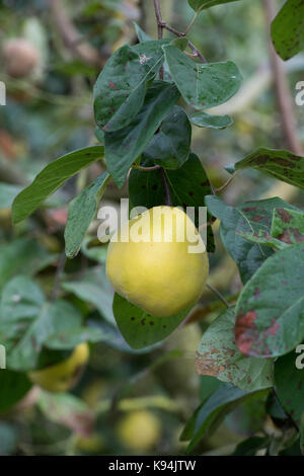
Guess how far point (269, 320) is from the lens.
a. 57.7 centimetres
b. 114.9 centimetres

a

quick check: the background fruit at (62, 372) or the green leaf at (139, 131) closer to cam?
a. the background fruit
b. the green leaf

b

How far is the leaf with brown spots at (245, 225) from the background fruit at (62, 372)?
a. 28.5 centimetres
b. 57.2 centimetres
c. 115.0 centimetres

b

